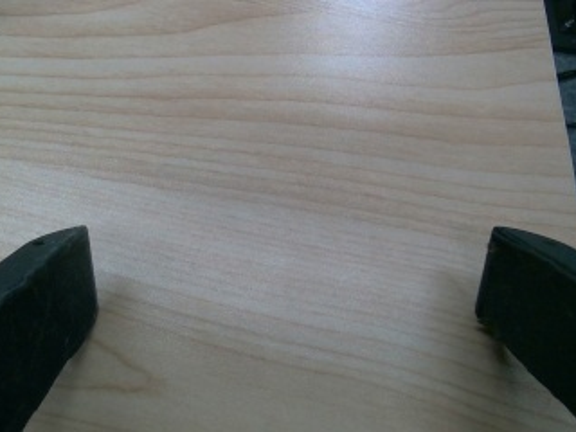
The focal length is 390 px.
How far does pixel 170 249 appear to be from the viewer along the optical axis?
0.101m

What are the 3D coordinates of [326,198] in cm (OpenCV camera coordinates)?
(1.1, -0.5, 11.1)

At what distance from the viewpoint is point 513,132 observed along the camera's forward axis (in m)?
0.127

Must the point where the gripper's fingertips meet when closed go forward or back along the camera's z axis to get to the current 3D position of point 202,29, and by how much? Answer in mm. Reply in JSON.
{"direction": "forward", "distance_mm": 27}

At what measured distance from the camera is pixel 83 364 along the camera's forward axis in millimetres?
86

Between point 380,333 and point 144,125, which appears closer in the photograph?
point 380,333

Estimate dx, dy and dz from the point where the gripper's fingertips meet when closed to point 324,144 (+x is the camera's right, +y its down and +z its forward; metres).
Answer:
(0.012, -0.028, 0.007)

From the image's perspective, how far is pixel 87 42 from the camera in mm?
133

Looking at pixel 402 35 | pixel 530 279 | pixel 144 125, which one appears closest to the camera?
pixel 530 279

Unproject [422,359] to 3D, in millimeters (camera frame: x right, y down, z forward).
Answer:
(31, 33, 94)

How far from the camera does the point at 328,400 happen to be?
0.289 ft

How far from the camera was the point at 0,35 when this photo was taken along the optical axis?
13.2cm

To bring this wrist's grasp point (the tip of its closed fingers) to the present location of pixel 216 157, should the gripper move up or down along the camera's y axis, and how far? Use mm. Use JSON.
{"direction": "up", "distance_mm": 24}

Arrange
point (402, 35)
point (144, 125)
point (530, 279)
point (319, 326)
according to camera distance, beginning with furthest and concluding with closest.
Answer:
point (402, 35) > point (144, 125) > point (319, 326) > point (530, 279)

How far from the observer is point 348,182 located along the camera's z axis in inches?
4.50

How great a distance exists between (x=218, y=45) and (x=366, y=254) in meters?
0.089

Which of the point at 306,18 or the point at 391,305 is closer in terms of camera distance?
the point at 391,305

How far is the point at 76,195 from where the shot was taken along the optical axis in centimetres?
10.5

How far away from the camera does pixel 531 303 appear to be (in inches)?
2.93

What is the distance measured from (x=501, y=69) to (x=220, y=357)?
0.429 ft

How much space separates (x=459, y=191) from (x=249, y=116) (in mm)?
66

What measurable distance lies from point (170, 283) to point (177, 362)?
19 millimetres

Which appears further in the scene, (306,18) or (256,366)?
(306,18)

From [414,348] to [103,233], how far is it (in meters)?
0.084

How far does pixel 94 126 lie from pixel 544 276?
4.73 inches

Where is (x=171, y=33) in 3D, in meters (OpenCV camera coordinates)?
(-0.042, -0.066, 0.138)

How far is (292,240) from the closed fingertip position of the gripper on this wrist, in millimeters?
8
